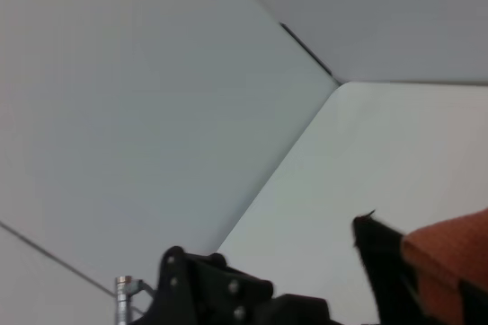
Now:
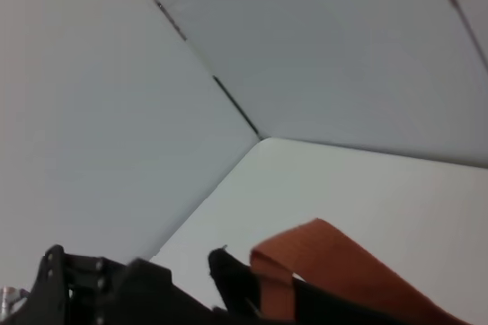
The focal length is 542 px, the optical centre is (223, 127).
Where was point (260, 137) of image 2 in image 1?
[337, 83]
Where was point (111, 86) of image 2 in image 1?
[177, 50]
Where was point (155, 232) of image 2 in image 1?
[240, 191]
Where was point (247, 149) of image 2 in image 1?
[325, 96]
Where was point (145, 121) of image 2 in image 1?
[215, 81]
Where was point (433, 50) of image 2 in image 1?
out of view
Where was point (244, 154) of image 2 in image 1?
[322, 102]
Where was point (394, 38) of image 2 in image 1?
out of view
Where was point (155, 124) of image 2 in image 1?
[227, 83]
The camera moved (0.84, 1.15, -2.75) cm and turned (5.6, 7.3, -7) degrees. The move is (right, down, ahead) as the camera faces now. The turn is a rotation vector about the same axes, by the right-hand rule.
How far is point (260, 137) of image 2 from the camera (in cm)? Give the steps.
In image 1: (337, 83)
Lens distortion: small
Without the rotation = (337, 83) rotated by (-5.6, -7.3, 7) degrees = (268, 146)
Shift in y = 146 - 137 = 9 px, too small to triangulate
Depth by eye ~ 81.8 cm
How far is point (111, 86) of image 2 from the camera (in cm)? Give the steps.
In image 1: (177, 50)
Lens distortion: small
Without the rotation = (177, 50) rotated by (-5.6, -7.3, 7) degrees = (114, 93)
Shift in y = 93 - 86 = 7 px, too small to triangulate
Depth by eye ~ 71.2 cm
